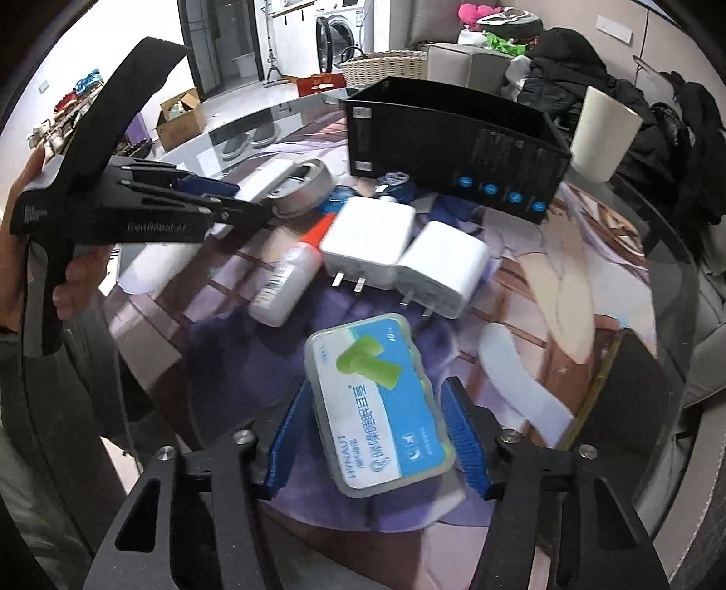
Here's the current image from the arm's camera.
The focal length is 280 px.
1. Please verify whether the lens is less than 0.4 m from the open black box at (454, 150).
yes
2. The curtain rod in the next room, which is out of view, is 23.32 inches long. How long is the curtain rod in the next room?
23.32 inches
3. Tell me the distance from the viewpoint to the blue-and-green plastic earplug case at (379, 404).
0.114 m
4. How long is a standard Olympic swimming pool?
50 metres
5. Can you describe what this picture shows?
A gripper reaches over a table with a colourful printed surface that holds small items such as plug adapters and a box, while a hand holds another gripper device at the left.
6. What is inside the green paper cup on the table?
The cup is white, not green, and its contents can't be seen.
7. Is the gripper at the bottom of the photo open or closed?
It is open.
